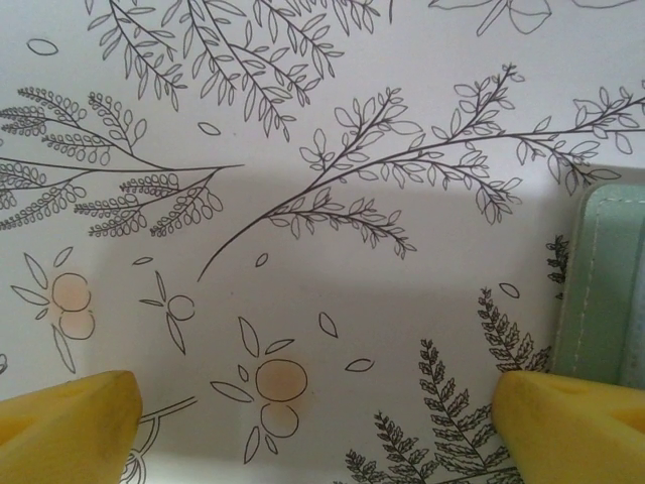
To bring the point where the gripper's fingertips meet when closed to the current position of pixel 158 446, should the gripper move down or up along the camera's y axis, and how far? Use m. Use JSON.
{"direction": "down", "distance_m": 0.018}

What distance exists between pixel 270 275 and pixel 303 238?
0.012m

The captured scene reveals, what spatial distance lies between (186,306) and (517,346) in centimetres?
7.9

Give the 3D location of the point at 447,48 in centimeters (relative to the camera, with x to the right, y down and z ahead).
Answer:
(2.8, -4.4, 8.8)

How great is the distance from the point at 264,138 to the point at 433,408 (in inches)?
2.98

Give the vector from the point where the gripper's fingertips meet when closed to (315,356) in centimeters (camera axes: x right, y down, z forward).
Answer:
(-0.4, -0.7, 0.1)

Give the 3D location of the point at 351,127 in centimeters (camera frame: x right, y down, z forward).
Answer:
(0.6, -2.7, 9.1)

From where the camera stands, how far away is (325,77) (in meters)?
0.091

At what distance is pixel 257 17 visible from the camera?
0.301 ft

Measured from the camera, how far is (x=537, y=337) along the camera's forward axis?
0.090 meters

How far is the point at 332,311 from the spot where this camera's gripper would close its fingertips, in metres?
0.018

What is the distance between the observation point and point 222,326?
0.316 ft

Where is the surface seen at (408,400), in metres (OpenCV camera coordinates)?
(0.020, 0.038, 0.093)

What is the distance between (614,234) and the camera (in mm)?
87

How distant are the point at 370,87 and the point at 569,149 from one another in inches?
1.85

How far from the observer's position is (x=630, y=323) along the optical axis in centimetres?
8.8

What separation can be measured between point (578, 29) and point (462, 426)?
0.308 feet

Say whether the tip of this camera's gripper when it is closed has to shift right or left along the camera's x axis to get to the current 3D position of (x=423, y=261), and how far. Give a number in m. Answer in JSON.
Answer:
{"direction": "right", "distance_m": 0.021}

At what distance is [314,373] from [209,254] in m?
0.039

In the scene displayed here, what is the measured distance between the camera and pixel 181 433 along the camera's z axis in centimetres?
9.9

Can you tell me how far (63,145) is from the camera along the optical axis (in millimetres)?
97

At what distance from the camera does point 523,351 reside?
90mm
